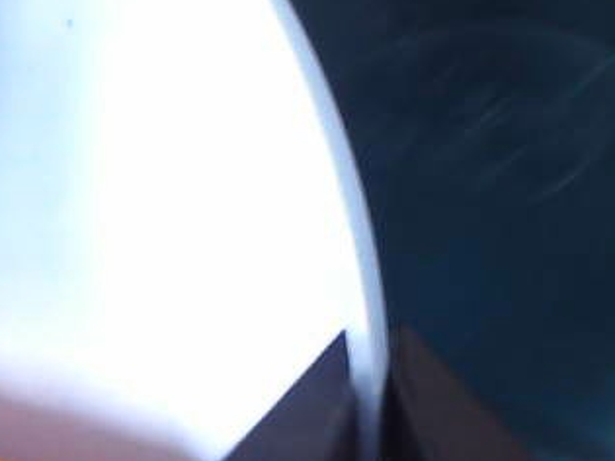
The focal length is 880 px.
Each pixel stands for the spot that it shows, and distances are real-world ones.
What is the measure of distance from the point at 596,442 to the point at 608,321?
0.029 m

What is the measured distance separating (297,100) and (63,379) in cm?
9.2

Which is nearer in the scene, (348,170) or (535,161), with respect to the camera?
(348,170)

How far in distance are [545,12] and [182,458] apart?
0.466 ft

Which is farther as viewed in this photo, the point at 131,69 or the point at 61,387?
the point at 61,387

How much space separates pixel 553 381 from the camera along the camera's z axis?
0.220m

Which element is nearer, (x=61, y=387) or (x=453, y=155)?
(x=61, y=387)

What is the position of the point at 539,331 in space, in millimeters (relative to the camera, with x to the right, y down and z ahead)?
(59, 25, 222)

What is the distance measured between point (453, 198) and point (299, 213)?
0.365ft

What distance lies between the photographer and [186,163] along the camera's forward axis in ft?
0.488

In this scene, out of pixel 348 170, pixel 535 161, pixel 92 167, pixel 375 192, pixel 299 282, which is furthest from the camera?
pixel 375 192

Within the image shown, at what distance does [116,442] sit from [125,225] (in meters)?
0.039

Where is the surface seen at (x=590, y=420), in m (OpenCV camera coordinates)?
(0.069, 0.046, 0.215)

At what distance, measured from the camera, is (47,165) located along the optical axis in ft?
0.563

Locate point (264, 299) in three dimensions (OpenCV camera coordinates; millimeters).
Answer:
(-7, 11, 140)

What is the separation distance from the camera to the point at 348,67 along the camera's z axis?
0.256 meters

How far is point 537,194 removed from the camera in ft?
0.732

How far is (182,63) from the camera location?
0.473 ft

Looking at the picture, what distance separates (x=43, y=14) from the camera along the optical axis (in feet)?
0.535

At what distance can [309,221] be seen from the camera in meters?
0.132

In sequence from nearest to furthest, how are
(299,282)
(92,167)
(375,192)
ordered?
1. (299,282)
2. (92,167)
3. (375,192)

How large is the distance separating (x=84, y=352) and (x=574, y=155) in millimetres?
125

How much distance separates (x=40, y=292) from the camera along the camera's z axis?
0.178m
